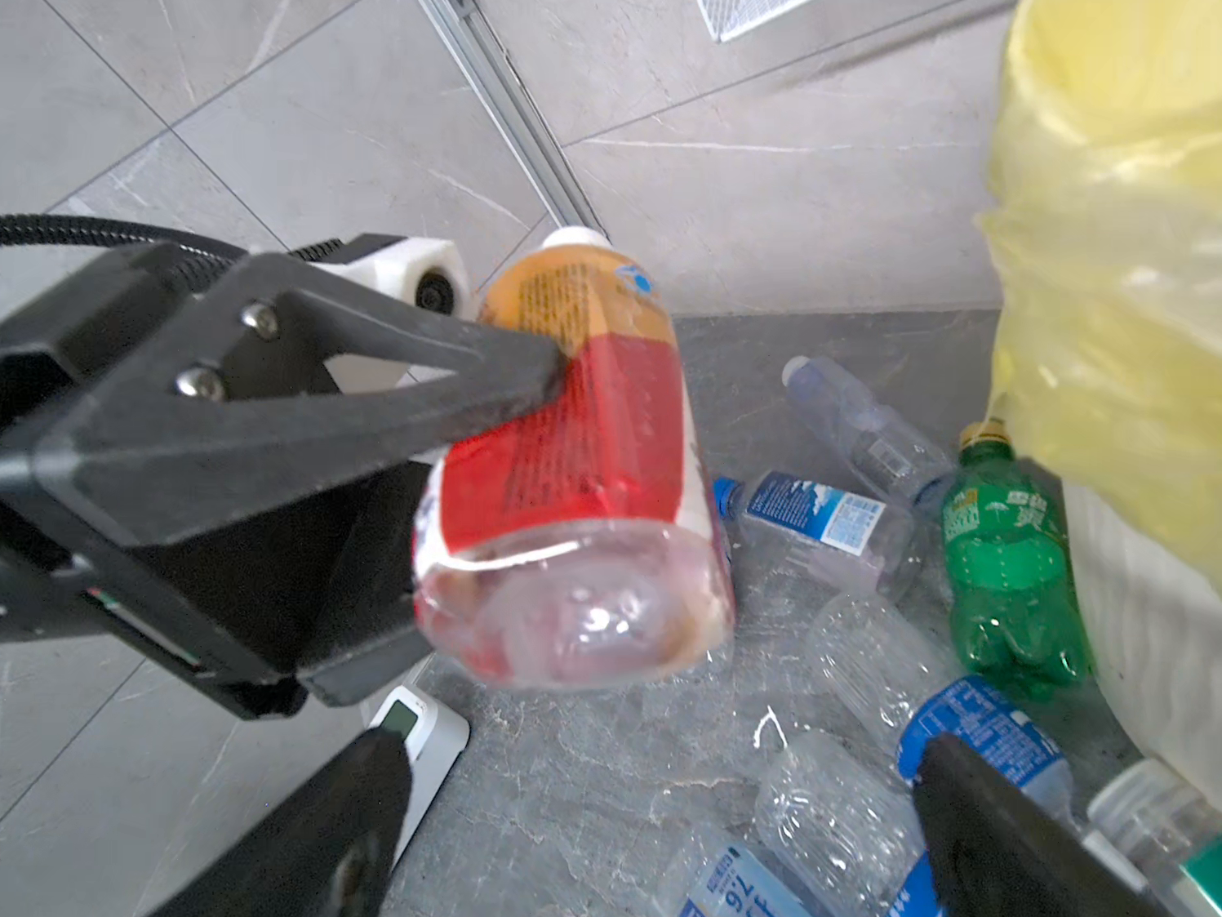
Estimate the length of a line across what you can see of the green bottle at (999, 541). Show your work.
True span ≈ 16.1 cm
Edges: (976, 423), (1030, 693)
Span in the image = √((1030 - 976)² + (693 - 423)²) = 275 px
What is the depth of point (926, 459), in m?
0.37
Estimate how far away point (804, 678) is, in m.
0.37
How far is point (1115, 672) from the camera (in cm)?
24.2
